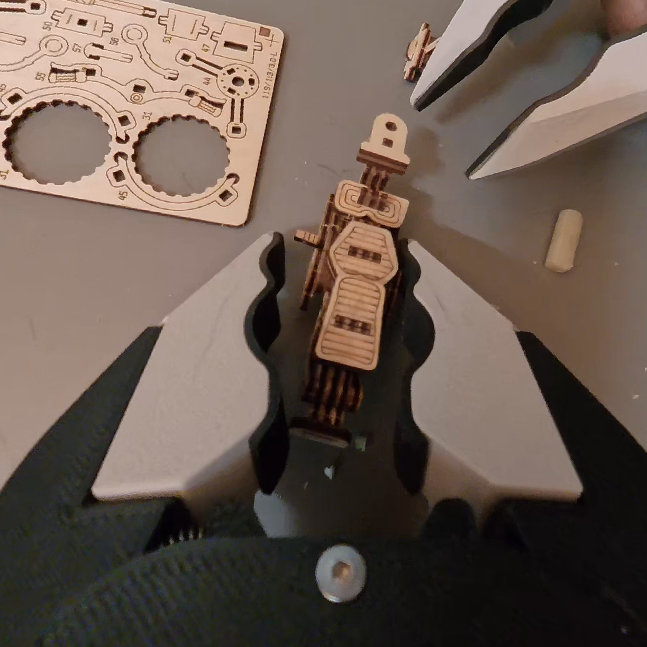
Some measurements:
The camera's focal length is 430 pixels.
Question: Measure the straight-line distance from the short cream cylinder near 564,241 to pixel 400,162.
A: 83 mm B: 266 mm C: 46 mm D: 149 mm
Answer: A

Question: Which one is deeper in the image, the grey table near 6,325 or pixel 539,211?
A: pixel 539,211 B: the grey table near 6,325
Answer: A

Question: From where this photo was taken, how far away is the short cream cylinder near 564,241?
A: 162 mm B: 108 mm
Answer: A

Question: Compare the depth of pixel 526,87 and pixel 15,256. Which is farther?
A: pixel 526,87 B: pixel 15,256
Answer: A

